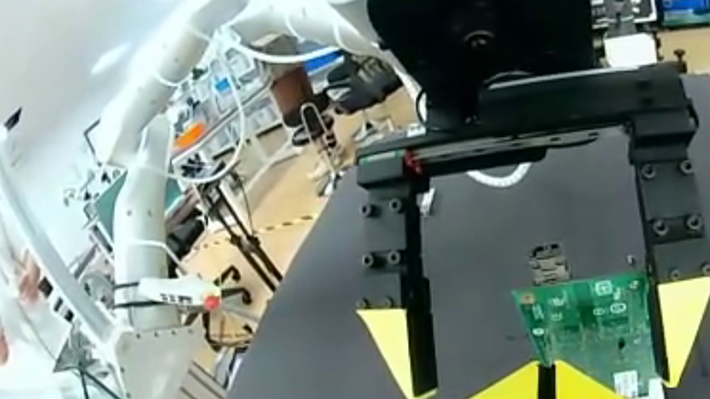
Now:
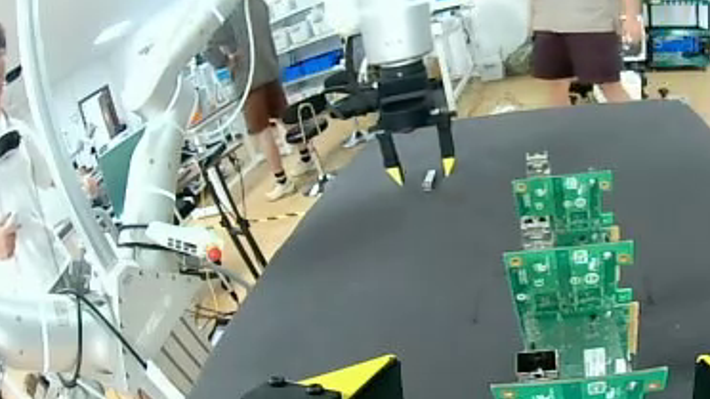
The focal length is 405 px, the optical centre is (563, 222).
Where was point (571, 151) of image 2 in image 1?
[590, 151]
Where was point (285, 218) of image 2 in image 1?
[299, 223]
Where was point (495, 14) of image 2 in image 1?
out of view
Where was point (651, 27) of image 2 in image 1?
out of view
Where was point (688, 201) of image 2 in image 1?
out of view
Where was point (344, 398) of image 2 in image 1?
on the gripper
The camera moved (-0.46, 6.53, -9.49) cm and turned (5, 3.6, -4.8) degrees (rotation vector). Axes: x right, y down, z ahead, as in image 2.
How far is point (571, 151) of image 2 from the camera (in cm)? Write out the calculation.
In image 1: (590, 151)
Lens distortion: small
Without the rotation = (590, 151) rotated by (-5, -3.6, 4.8) degrees = (569, 188)
Parallax in y = 188 - 151 = 37 px
Pixels from centre = 188 - 222 = -34 px
Depth = (focal length × move down - pixels from centre × move ahead) / parallax = (405 × 6.53 - (-34) × (-9.49)) / 37 = (2644.65 - 322.66) / 37 = 2321.99 / 37 = 62.8 cm
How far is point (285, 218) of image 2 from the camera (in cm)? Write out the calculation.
In image 1: (299, 223)
Lens distortion: too large to triangulate
Depth ≈ 211.5 cm
